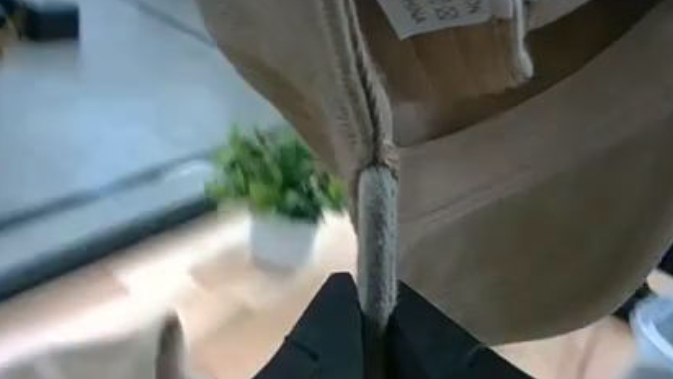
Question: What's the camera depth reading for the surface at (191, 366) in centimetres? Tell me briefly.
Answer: Its depth is about 41.9 cm.

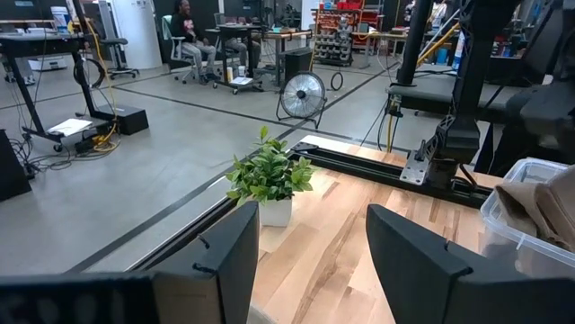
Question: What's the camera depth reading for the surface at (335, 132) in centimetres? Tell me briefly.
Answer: Its depth is about 303.7 cm.

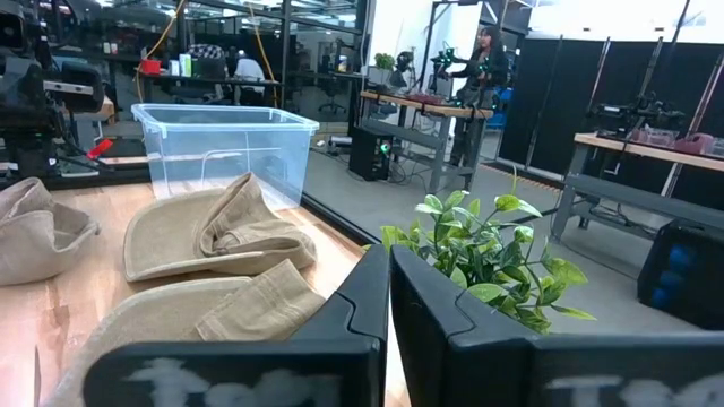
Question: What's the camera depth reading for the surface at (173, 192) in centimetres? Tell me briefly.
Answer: Its depth is about 51.8 cm.

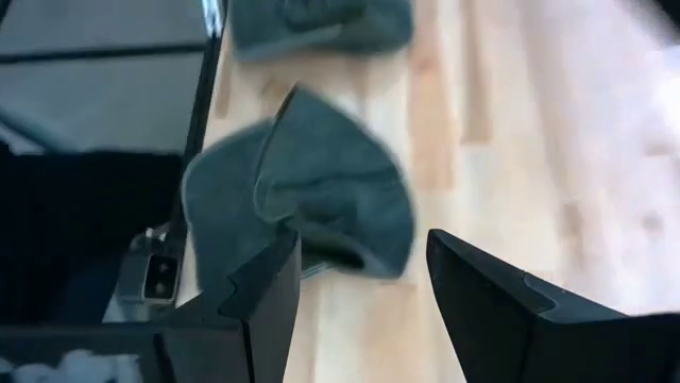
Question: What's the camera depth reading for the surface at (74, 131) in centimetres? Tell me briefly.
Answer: Its depth is about 144.5 cm.

